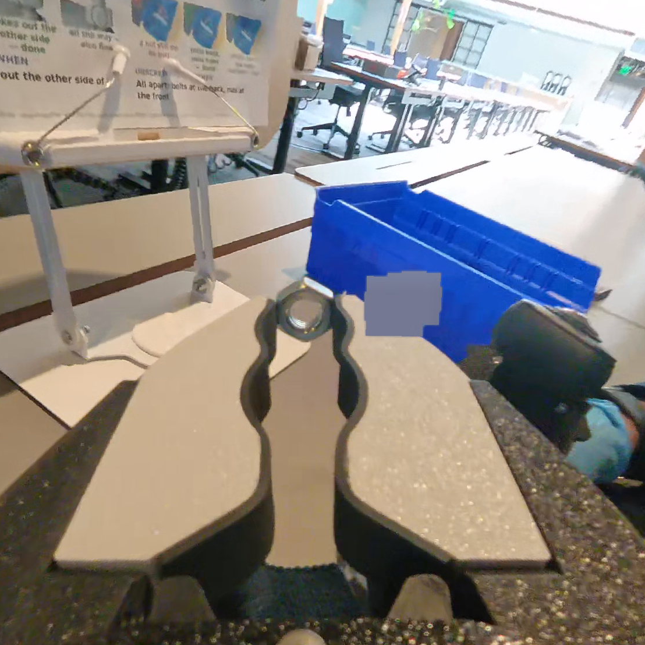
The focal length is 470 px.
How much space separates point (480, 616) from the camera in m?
0.057

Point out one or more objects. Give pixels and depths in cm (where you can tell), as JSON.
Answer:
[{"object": "blue plastic bin", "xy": [442, 263]}, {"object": "white stand", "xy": [110, 330], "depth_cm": 37.4}, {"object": "silver hex nut", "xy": [301, 318], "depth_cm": 13.7}]

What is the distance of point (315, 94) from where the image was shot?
9.865ft

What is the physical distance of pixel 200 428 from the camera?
0.081 m

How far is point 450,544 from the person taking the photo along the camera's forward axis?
0.063 meters

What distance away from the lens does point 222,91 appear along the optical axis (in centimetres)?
37.0

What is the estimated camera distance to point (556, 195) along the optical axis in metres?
1.521

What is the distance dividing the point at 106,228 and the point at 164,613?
1.813 ft

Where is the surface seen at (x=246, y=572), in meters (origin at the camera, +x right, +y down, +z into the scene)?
(-0.012, 0.041, 0.074)

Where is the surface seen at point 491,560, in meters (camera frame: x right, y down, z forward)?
(0.022, 0.032, 0.062)

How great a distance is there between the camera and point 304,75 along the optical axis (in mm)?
2771

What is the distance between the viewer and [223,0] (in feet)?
1.128
